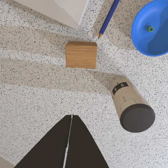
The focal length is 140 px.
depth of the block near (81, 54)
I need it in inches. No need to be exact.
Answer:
9
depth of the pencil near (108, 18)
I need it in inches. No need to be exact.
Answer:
10
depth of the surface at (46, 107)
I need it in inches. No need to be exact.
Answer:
14
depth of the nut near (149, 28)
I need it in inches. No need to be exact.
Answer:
11
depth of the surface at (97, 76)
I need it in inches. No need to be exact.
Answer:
13
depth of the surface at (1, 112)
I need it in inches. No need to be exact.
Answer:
14
